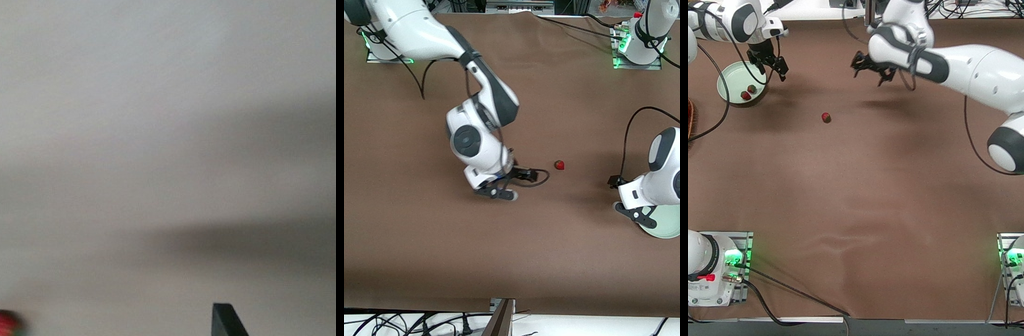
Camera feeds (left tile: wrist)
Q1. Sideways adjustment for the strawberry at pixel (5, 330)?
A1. 3.7 in to the left.

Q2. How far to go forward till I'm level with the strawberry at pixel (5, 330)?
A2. ~5.9 in.

